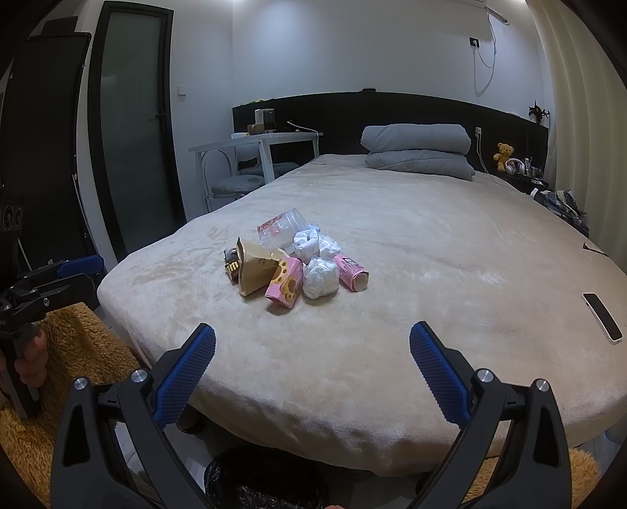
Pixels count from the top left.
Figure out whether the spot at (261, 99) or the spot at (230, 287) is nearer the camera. spot at (230, 287)
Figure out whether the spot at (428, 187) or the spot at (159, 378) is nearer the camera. spot at (159, 378)
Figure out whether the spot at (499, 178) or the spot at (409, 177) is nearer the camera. spot at (409, 177)
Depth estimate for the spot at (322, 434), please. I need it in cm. 20.1
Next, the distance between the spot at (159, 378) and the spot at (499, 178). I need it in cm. 205.2
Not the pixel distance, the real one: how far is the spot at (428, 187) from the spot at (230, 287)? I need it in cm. 85.1
